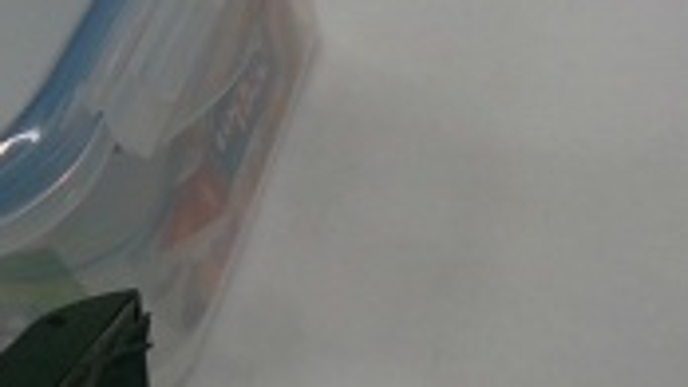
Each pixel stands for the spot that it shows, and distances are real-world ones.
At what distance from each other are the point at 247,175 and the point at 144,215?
0.031 m

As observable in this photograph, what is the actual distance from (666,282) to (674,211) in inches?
0.65

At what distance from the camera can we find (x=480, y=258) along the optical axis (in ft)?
0.543

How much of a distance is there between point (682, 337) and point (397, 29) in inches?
3.98

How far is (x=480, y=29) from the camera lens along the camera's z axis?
0.206 metres

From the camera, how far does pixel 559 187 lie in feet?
0.567

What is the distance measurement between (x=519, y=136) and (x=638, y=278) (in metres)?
0.042

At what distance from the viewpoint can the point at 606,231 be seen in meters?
0.165

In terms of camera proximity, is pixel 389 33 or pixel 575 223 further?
pixel 389 33

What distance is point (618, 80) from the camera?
0.618 ft

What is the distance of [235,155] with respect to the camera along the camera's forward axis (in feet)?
0.551

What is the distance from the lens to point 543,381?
0.483 ft

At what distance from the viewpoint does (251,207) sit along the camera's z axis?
0.576 ft

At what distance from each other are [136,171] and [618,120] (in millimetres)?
100

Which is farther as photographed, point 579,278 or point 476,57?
point 476,57

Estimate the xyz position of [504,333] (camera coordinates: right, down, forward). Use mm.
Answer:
(29, 26, 154)

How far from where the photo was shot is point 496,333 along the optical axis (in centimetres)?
15.5

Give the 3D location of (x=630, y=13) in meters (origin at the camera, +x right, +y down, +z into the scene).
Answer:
(0.066, -0.041, 0.201)

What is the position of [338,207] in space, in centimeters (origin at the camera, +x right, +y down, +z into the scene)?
(-0.1, 0.3, 17.9)

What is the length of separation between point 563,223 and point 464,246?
0.020 metres
